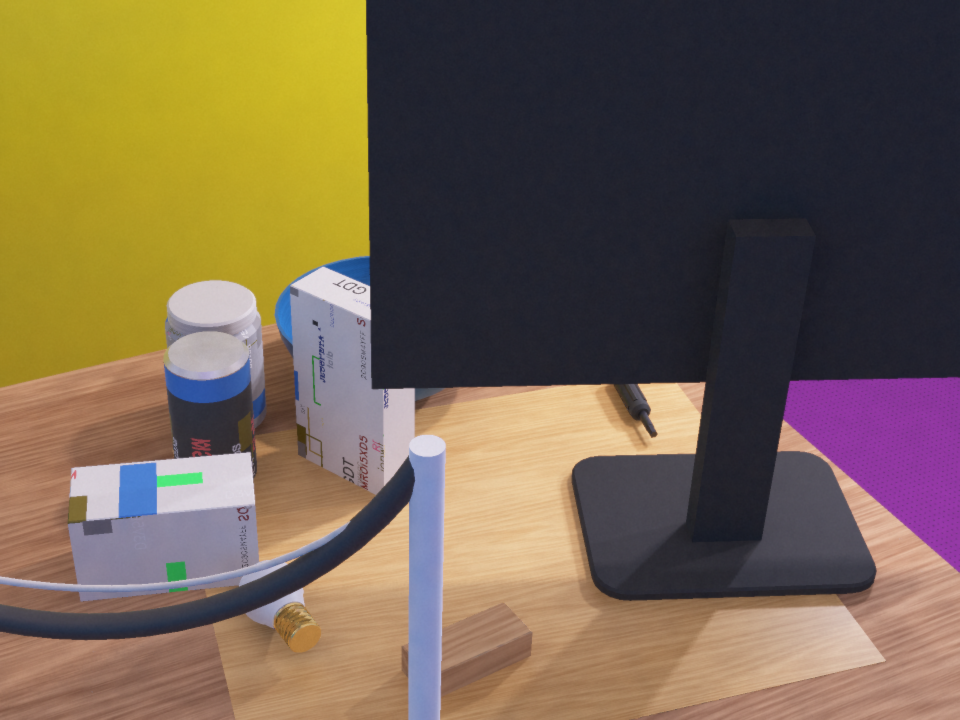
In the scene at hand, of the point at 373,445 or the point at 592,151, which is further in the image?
the point at 373,445

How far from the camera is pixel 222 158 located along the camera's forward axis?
5.055 feet

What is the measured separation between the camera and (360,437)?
1.159 metres

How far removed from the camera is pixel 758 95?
0.951 meters

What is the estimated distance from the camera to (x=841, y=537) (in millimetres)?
1138

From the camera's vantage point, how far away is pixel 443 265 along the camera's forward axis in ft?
3.293

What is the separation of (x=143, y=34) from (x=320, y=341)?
473mm

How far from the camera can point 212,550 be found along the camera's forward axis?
1062 mm

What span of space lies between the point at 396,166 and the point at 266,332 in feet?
1.505

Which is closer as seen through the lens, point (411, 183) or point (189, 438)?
point (411, 183)

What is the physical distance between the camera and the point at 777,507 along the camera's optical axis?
3.827 ft

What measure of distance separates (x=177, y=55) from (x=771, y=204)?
0.712 m

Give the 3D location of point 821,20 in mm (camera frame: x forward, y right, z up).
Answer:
(926, 218, 217)

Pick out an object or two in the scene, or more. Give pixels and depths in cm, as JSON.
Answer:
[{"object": "can", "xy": [210, 396], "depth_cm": 111.4}, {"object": "box", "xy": [162, 522], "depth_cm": 104.0}]

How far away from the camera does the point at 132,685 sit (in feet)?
3.281

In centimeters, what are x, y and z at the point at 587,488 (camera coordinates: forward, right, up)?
(118.0, 8.8, -10.5)

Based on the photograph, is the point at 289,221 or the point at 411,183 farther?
the point at 289,221

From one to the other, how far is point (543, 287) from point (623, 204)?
3.26 inches
